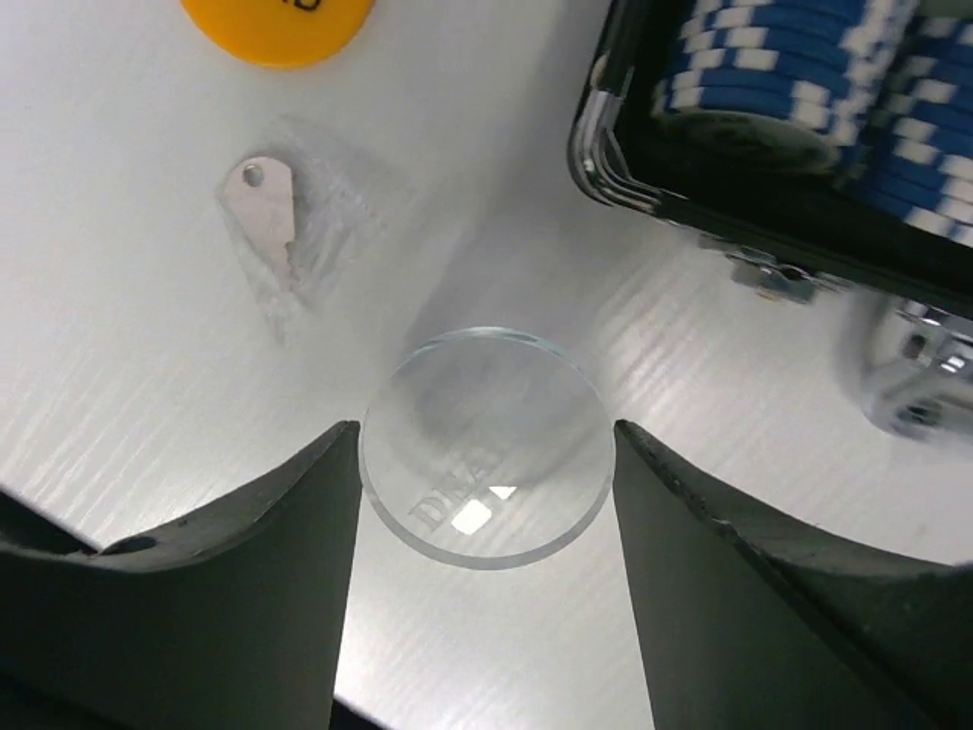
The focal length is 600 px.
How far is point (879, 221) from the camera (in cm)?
11.5
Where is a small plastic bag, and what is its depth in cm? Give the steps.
Pixel: (350, 196)
Edges: (245, 269), (356, 148)
Size in pixels = sqrt((356 - 245)^2 + (269 - 148)^2) = 164 px
Real size ≈ 4.3 cm
Depth = focal length * real size / size in pixels = 600 * 4.3 / 164 = 15.7 cm
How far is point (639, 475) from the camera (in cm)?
12.0
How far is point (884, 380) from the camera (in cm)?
15.1
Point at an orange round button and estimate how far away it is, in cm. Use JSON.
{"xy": [278, 34], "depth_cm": 13.7}
